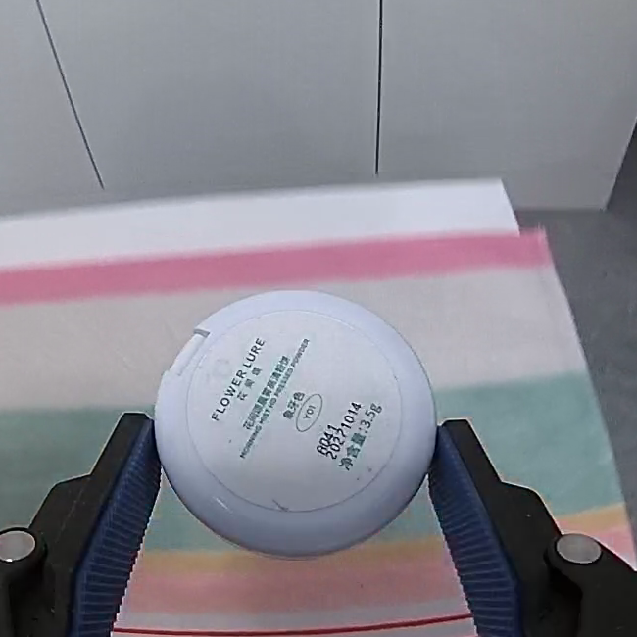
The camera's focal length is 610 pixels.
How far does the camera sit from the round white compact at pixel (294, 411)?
approx. 4.2 in
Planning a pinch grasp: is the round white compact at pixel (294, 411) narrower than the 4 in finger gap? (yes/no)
yes
